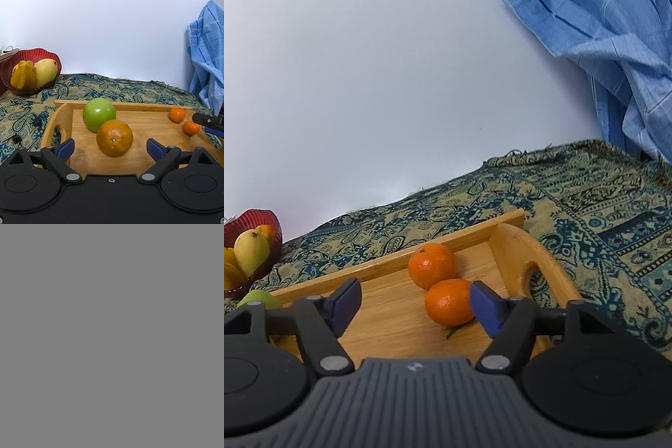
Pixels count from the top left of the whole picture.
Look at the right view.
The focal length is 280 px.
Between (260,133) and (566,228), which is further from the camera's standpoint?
(260,133)

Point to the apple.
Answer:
(257, 296)

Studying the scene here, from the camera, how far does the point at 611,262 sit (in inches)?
7.83

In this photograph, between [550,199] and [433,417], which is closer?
[433,417]

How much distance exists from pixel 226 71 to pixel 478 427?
0.821 meters

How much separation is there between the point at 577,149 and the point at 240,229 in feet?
2.431

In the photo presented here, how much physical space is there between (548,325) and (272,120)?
0.698m

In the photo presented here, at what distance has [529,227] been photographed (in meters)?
0.285

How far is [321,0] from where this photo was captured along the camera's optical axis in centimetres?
41.9

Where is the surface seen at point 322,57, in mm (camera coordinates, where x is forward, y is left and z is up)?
(486, 269, 374)

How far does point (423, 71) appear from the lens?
526mm

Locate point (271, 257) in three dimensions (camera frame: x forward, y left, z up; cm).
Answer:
(43.6, 32.6, -6.5)

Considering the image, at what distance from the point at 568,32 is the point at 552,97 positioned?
167 mm

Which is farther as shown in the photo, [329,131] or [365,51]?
[329,131]

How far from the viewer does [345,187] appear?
2.051ft

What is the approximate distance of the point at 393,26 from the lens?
1.552ft

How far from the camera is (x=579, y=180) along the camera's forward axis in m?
0.349

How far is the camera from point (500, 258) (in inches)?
9.25
